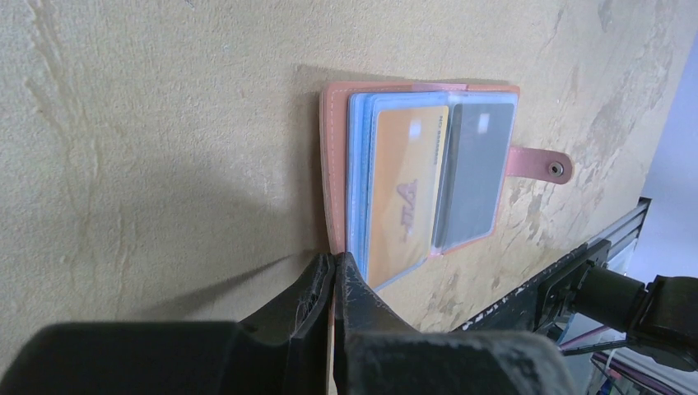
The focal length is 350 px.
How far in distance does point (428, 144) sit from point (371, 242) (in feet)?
0.172

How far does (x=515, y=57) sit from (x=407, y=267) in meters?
0.151

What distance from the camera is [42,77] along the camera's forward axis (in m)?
0.088

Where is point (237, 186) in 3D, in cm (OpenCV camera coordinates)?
(-4.3, -0.5, 13.0)

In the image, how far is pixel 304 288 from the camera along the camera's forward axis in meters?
0.099

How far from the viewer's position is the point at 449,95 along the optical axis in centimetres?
17.1

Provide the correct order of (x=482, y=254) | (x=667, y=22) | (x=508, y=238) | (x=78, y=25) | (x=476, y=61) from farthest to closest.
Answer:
(x=667, y=22), (x=508, y=238), (x=482, y=254), (x=476, y=61), (x=78, y=25)

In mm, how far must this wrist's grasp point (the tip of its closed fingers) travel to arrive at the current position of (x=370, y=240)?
19

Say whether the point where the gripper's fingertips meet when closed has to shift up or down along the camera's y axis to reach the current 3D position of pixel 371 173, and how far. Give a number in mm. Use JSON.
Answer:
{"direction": "up", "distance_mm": 36}

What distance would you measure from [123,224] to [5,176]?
3.0cm

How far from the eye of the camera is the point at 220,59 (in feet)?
0.373

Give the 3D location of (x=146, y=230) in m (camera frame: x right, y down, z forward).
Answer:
(-0.068, 0.010, 0.115)

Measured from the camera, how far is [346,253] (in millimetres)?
137

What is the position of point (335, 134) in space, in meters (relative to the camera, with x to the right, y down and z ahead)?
(-0.007, -0.026, 0.138)

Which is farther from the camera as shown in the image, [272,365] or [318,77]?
[318,77]

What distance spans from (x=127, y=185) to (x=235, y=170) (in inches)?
1.35

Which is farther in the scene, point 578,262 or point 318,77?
point 578,262

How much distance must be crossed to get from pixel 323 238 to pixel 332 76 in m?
0.071

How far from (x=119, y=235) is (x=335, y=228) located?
0.076 meters

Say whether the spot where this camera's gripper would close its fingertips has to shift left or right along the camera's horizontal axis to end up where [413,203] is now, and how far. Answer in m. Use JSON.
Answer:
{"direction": "right", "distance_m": 0.036}

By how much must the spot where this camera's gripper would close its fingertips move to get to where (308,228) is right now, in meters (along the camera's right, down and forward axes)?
(-0.013, -0.013, 0.008)

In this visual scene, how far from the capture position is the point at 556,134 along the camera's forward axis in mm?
295

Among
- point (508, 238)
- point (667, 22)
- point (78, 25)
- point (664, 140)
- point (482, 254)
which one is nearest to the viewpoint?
point (78, 25)

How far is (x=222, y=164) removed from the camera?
0.124 meters

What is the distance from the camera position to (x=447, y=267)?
24.5 cm

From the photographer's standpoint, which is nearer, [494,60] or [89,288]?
[89,288]

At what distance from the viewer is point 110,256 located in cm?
11.0
